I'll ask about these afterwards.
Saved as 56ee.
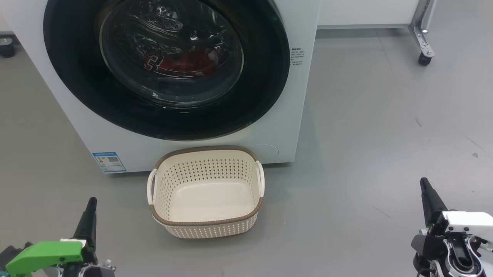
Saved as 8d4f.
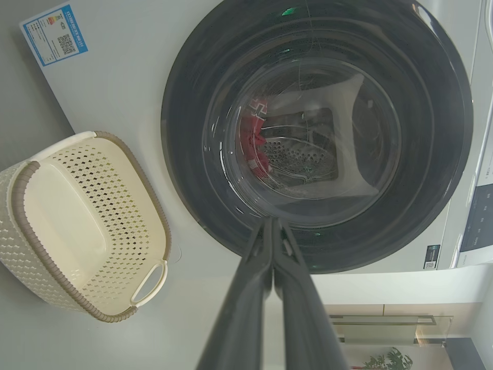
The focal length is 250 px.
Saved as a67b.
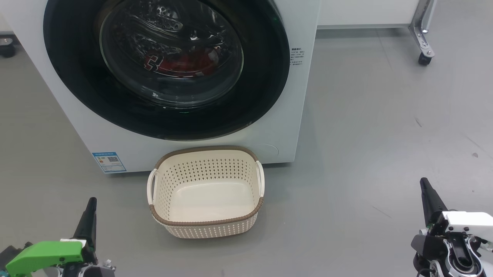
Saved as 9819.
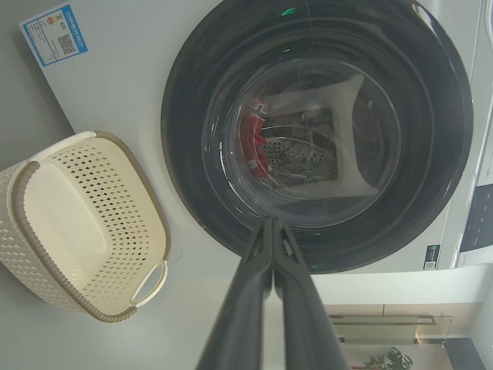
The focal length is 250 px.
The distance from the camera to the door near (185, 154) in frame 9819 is 41.2 centimetres.
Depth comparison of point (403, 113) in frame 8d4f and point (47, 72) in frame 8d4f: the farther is point (47, 72) in frame 8d4f.
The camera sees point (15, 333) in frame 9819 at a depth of 41.2 centimetres.
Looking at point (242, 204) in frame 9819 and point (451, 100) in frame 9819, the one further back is point (242, 204) in frame 9819.
